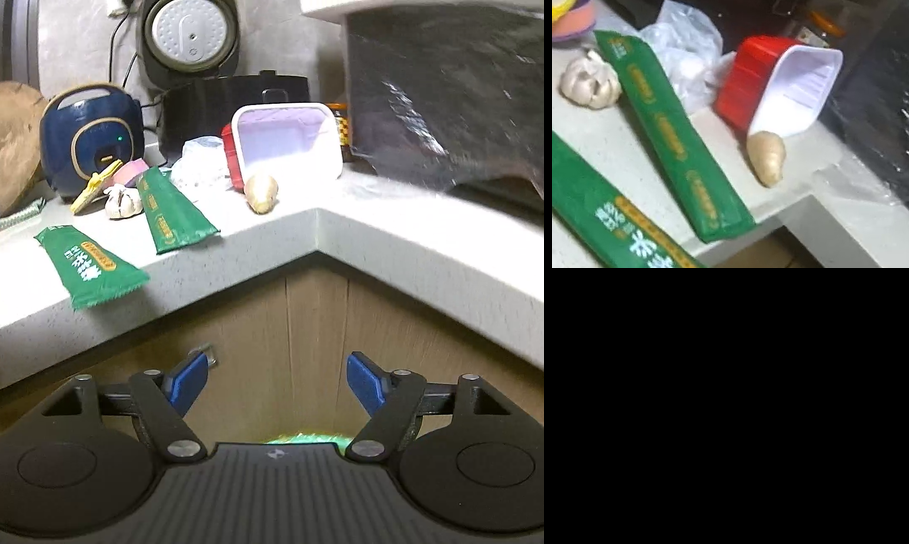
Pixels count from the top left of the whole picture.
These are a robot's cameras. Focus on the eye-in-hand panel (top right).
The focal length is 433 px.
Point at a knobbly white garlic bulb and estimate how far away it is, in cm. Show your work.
Pixel: (589, 78)
Opposite edges: (577, 105), (607, 62)
Size in the image = √((607 − 577)² + (105 − 62)²) = 52 px
True size ≈ 4.5 cm
Distance = focal length × true size / size in the image = 433 × 4.5 / 52 = 37.5 cm
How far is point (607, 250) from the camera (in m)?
0.250
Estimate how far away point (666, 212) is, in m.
0.323
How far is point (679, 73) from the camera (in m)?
0.436
